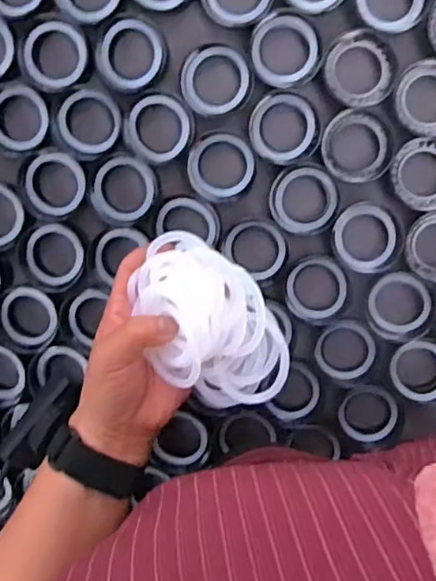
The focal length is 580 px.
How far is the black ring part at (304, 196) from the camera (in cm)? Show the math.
Edges: (269, 200), (339, 200)
True size ≈ 6.8 cm
Apparent size = 339 - 269 = 70 px
Depth = focal length * true size / apparent size = 580 * 6.8 / 70 = 56.3 cm
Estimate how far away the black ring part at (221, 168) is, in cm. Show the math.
Edges: (186, 167), (256, 167)
True size ≈ 6.7 cm
Apparent size = 256 - 186 = 70 px
Depth = focal length * true size / apparent size = 580 * 6.7 / 70 = 55.5 cm
